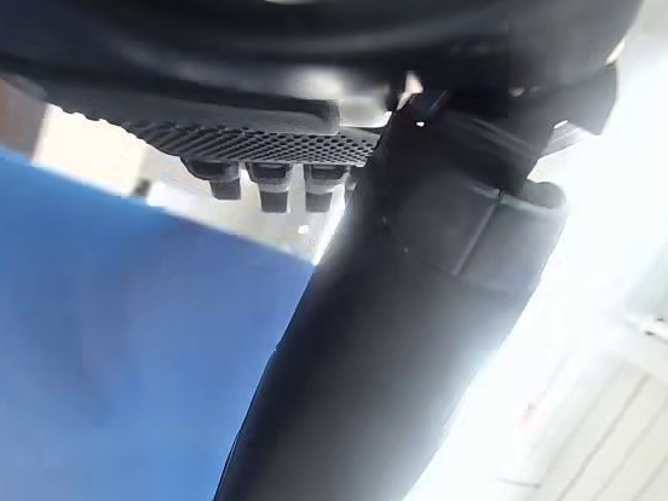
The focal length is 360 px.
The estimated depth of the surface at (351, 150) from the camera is 10 centimeters.
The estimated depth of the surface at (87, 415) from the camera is 13 centimeters.
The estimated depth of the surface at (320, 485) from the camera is 6 centimeters.
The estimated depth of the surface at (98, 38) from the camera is 4 centimeters.
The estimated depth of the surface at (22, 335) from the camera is 13 centimeters.
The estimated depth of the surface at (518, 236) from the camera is 5 centimeters.
